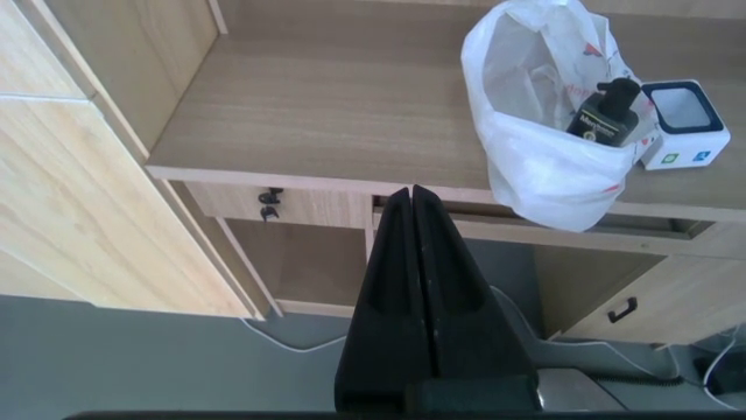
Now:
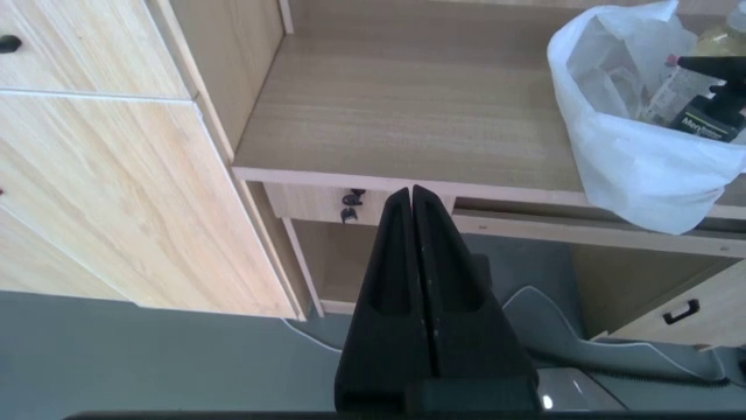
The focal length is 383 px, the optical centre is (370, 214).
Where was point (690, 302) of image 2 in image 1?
[629, 300]
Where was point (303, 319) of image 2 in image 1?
[261, 318]
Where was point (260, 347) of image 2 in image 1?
[218, 346]
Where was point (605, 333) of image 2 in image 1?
[559, 332]
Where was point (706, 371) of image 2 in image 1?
[662, 370]
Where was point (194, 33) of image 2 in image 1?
[84, 33]
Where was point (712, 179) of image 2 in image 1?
[597, 179]
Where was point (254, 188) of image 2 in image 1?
[178, 187]
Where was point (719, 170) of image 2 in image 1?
[602, 171]
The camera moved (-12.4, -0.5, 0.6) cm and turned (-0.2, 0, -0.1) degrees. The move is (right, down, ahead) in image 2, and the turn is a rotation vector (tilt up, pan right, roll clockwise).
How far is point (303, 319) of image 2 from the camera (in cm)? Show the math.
Same point in image 1: (261, 318)
Lens distortion: small
Corrected for the turn = (261, 318) rotated by (0.2, 0, 0.1) degrees = (261, 316)
Disparity in x = 261 - 303 = -42 px
Pixels from centre = 261 - 370 = -109 px
Depth = (focal length * move right - pixels from centre * move ahead) / disparity = (383 * (-12.4) - (-109) * 0.6) / (-42) = (-4749.2 - (-65.4)) / (-42) = -4683.8 / (-42) = 111.5 cm
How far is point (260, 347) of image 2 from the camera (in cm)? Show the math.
Same point in image 1: (218, 346)
Lens distortion: small
Corrected for the turn = (218, 346) rotated by (0.2, 0, 0.1) degrees = (218, 344)
Disparity in x = 218 - 260 = -42 px
Pixels from centre = 218 - 370 = -152 px
Depth = (focal length * move right - pixels from centre * move ahead) / disparity = (383 * (-12.4) - (-152) * 0.6) / (-42) = (-4749.2 - (-91.2)) / (-42) = -4658 / (-42) = 110.9 cm
